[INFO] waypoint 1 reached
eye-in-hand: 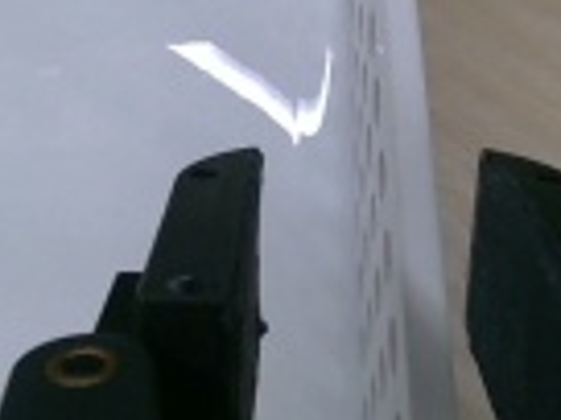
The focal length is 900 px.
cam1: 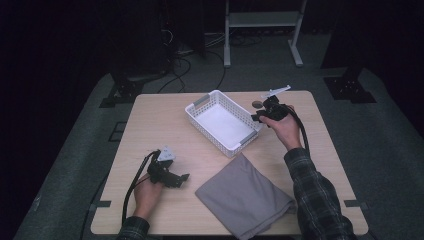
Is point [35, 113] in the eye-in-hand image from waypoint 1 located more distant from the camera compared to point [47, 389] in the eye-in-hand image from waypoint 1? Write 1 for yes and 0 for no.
1
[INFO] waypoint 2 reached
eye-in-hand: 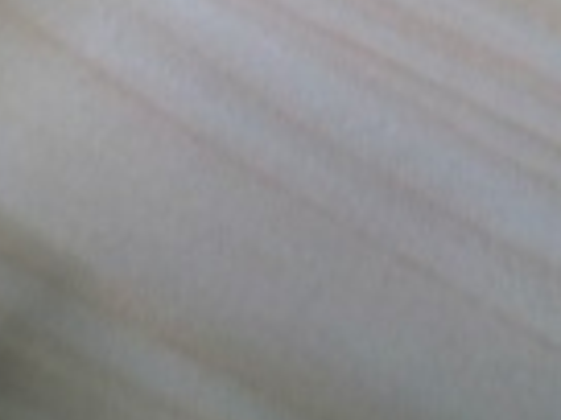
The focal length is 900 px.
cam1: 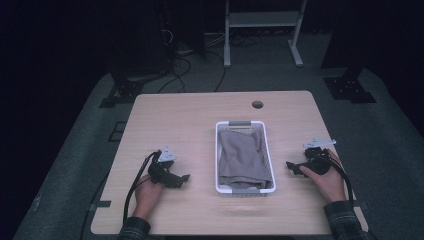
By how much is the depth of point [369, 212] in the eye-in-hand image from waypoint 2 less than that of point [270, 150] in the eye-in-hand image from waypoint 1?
10.6 centimeters
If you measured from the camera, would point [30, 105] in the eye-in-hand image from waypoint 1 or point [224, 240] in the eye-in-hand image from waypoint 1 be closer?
Point [224, 240] in the eye-in-hand image from waypoint 1
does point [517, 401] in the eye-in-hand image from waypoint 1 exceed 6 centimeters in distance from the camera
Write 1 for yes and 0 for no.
1
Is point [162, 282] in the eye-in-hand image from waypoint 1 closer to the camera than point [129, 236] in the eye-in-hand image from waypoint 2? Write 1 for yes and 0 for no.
1
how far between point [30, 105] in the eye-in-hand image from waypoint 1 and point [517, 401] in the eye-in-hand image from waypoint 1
17.2 centimeters
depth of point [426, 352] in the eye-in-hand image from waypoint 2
10.6 centimeters
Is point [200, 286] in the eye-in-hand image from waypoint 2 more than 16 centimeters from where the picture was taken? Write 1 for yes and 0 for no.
0
